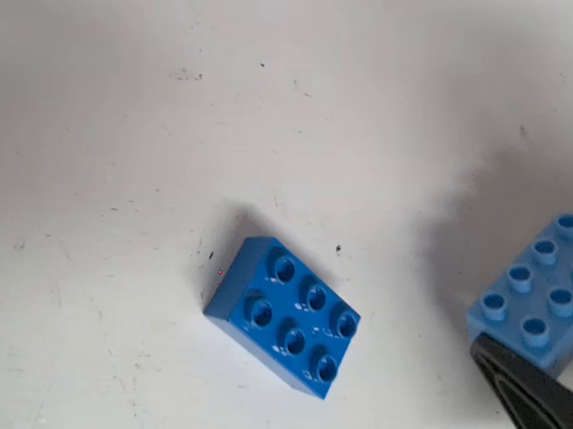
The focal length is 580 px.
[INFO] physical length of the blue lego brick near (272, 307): 0.051 m.
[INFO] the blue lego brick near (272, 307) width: 0.032 m.
